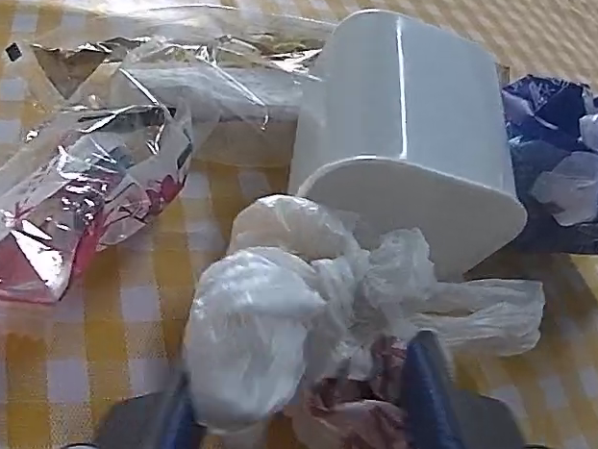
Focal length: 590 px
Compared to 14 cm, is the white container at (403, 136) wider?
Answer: no
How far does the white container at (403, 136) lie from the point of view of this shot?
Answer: Roughly 14.3 cm from the viewpoint.
